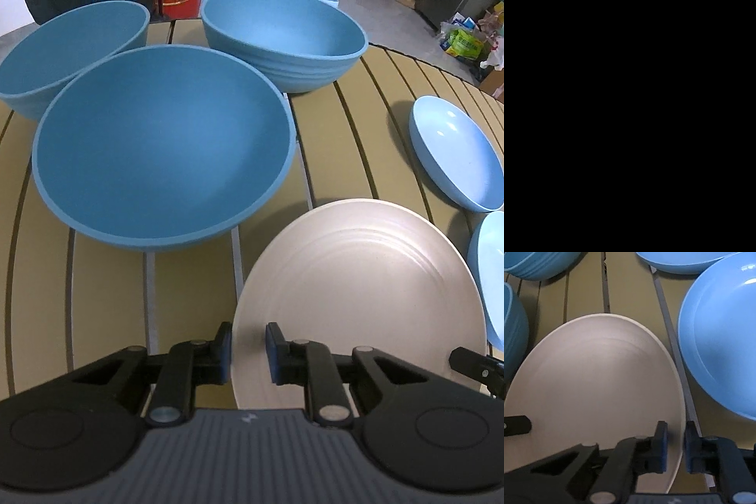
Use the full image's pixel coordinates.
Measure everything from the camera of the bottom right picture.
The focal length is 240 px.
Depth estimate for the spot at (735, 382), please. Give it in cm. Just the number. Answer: 15.5
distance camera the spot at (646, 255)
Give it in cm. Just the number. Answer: 21.9
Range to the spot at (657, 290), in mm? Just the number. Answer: 230
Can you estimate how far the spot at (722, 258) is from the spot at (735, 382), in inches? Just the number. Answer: 3.8
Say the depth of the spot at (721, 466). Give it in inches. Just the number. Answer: 2.8
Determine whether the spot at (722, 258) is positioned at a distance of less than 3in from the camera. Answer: no
